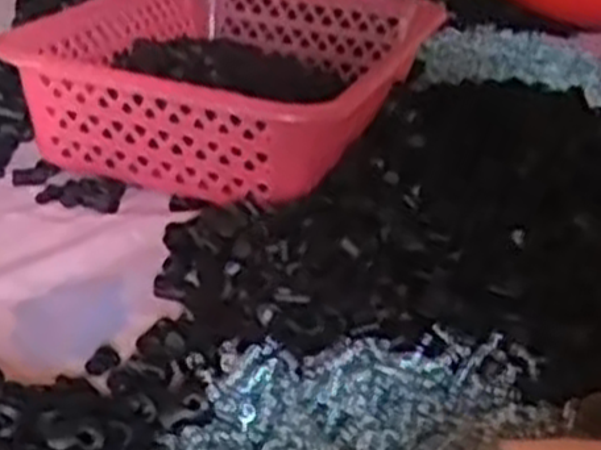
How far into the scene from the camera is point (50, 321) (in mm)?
479

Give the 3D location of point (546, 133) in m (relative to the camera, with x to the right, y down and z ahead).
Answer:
(0.151, -0.056, 0.651)

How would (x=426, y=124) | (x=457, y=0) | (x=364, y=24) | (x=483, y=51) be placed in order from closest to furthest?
1. (x=426, y=124)
2. (x=364, y=24)
3. (x=483, y=51)
4. (x=457, y=0)

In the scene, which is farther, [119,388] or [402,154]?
[402,154]

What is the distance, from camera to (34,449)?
0.36 meters

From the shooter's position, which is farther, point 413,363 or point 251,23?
point 251,23

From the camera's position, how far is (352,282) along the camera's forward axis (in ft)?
1.60

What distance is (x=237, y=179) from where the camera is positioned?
1.878 ft

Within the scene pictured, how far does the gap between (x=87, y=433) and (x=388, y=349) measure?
0.13 metres

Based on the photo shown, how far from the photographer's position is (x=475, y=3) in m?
1.05

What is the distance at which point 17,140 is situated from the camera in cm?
66.3

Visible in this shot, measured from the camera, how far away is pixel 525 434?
0.42 meters

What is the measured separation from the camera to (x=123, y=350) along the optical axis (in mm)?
466

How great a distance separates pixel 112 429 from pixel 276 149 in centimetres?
21.6

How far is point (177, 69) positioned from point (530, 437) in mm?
371

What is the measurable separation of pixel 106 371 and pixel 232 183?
0.17 metres

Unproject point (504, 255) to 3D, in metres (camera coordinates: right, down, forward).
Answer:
(0.105, 0.016, 0.544)

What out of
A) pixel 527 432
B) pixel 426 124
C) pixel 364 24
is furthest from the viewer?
pixel 364 24

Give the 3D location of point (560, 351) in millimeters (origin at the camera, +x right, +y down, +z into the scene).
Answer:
(118, 58, 480)

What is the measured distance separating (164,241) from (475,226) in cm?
16.5

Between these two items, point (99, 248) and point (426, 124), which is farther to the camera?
point (426, 124)

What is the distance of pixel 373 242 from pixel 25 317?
17.9 centimetres

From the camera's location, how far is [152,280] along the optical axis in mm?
517
